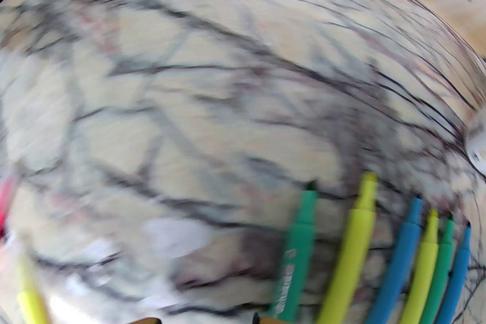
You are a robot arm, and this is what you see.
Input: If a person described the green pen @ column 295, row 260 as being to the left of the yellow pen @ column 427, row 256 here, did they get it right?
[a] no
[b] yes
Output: b
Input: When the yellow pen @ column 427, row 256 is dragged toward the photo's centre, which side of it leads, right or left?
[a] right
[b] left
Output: b
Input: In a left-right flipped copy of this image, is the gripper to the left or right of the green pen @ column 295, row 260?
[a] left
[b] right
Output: b
